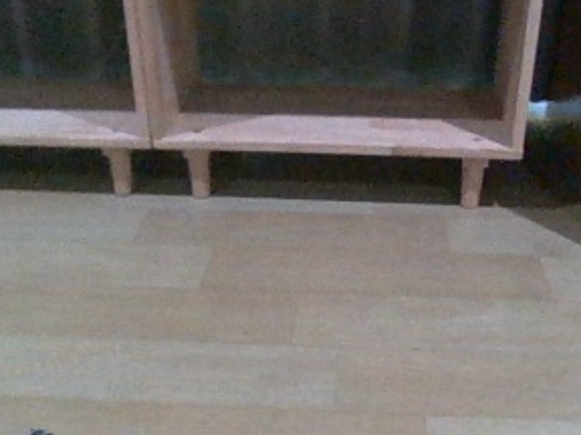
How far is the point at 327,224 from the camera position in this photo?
1.269m

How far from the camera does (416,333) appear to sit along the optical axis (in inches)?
39.72

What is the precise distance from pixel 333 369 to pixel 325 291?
0.176 meters

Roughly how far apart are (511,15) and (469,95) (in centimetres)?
25.9

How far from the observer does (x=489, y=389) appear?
910mm

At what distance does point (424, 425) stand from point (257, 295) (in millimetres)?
326

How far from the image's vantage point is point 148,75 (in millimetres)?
1304

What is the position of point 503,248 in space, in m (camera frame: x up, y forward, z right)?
(-0.048, 1.198, 0.320)

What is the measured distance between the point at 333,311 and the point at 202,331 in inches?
6.83

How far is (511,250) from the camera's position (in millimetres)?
1192

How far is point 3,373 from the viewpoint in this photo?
3.095ft

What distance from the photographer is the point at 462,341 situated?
38.98 inches

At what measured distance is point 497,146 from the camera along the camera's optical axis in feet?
4.305

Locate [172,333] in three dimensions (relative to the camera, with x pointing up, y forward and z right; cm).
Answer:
(-14.8, 101.6, -14.9)

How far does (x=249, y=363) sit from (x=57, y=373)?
0.740ft

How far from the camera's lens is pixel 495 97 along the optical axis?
1494mm

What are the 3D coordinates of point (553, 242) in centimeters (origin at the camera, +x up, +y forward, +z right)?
(-3.9, 121.1, 40.1)
